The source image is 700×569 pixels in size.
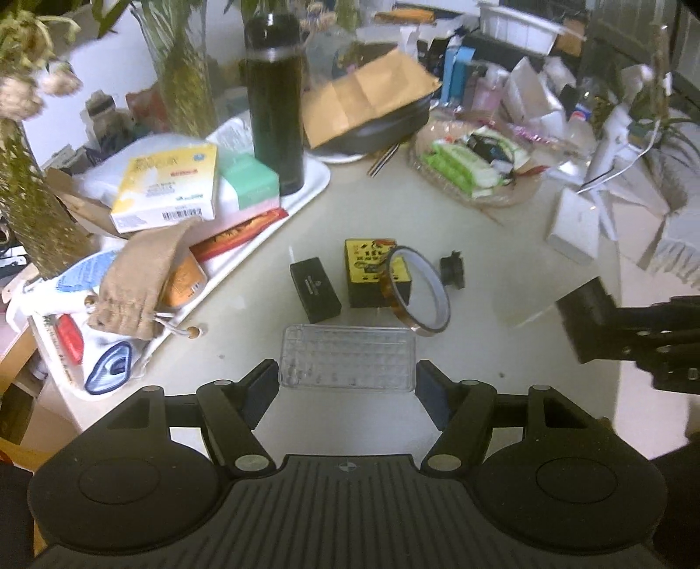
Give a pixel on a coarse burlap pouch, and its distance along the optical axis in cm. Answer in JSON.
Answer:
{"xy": [140, 280], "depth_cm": 24.0}

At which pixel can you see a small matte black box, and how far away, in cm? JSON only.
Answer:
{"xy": [315, 287], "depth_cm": 31.3}

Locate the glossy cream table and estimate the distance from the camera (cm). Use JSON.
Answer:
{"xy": [481, 244], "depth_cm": 37.8}

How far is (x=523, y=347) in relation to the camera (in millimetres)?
293

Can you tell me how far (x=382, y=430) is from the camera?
0.248 metres

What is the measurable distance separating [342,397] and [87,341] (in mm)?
239

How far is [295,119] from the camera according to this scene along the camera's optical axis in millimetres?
349

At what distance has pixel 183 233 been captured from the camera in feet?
0.856

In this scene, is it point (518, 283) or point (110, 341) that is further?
point (518, 283)

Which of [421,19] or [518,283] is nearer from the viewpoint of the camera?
[518,283]

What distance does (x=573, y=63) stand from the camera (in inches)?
30.38

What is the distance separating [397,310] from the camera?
0.863 ft

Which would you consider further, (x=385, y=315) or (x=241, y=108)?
(x=241, y=108)

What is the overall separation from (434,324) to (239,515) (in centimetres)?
28.4

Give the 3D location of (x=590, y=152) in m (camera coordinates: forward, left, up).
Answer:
(0.518, -0.540, 0.308)

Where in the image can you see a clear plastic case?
[347, 363]

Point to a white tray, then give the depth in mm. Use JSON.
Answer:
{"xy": [315, 190], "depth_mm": 404}

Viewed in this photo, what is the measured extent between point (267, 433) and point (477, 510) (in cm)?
23.0

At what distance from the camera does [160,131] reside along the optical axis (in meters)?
0.564

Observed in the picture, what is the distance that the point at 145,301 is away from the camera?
0.779 ft

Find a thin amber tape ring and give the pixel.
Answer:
(419, 290)

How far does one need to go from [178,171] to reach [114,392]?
229 millimetres

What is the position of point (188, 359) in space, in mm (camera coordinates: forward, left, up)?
(277, 150, -64)
